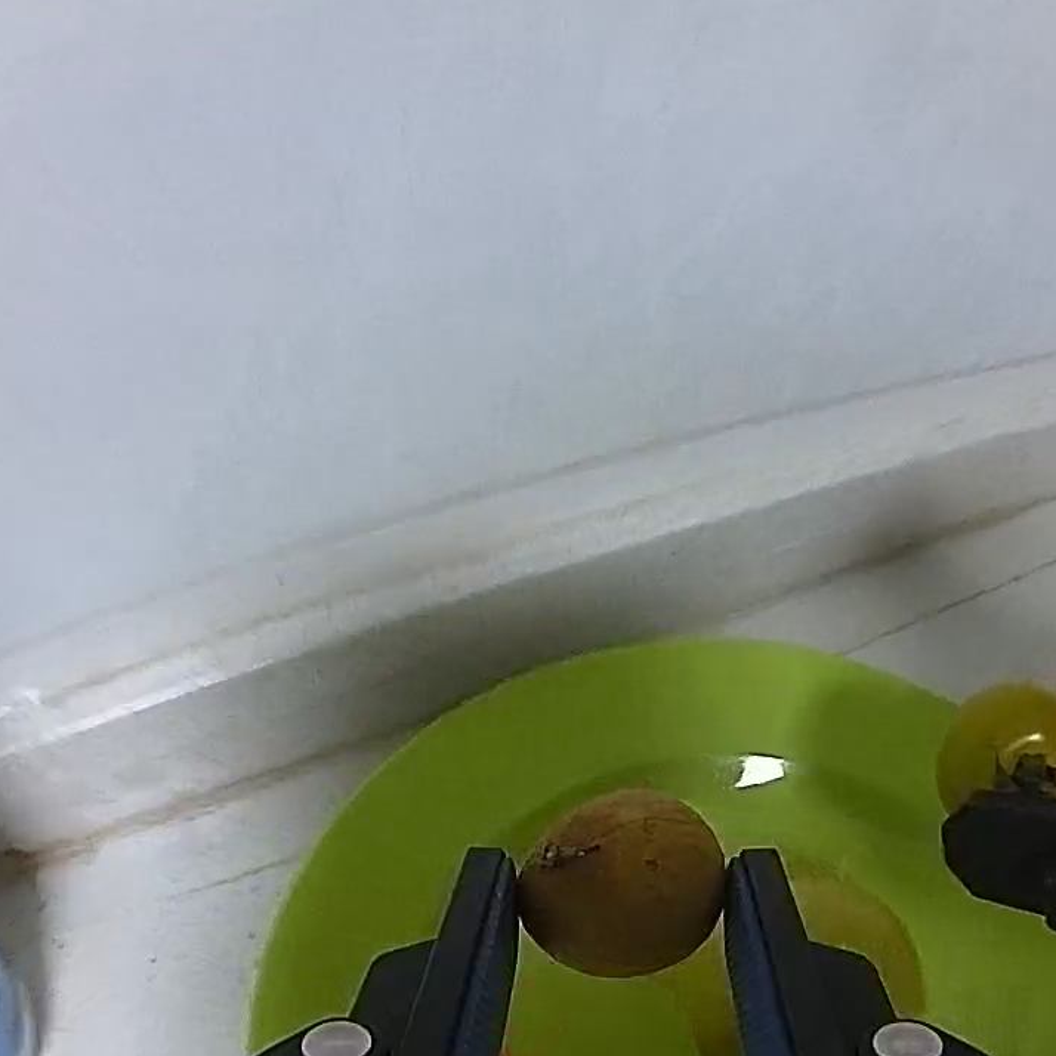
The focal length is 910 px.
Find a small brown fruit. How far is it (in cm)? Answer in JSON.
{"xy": [617, 891], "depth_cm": 11.1}
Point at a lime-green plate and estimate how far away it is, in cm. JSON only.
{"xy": [797, 750], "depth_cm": 24.2}
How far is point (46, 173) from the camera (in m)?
0.125
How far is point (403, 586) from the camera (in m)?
0.233
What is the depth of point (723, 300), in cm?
22.3
